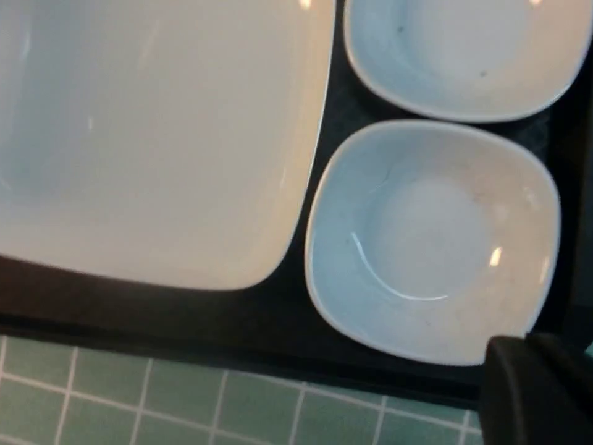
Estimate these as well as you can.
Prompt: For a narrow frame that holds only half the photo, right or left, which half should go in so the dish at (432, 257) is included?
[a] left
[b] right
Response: b

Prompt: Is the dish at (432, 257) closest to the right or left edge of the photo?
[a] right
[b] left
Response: a

